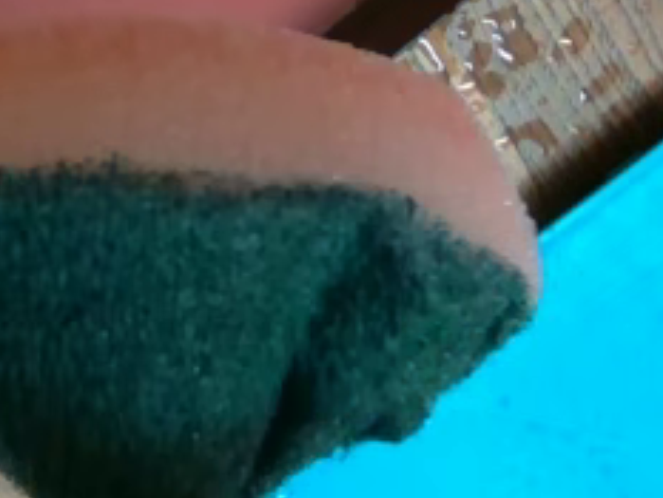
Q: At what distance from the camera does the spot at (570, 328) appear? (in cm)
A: 30.5 cm
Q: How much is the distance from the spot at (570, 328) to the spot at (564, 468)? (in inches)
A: 1.9 in
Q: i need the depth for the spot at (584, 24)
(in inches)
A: 11.1 in
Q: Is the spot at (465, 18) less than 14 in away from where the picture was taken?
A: yes
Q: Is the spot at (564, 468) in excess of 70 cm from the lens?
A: no
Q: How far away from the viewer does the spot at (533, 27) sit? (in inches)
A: 10.9 in
